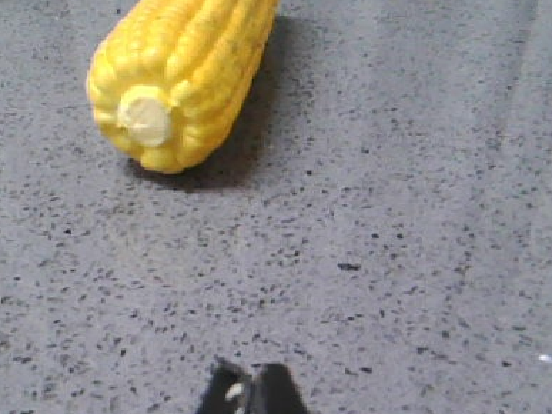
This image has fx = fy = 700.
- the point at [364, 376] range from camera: 0.17 meters
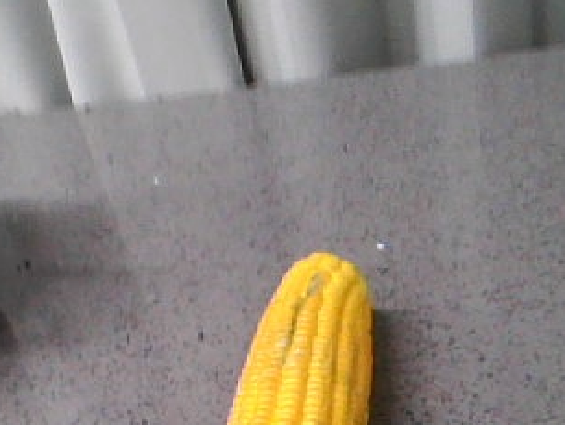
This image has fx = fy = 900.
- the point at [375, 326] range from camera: 0.41 meters
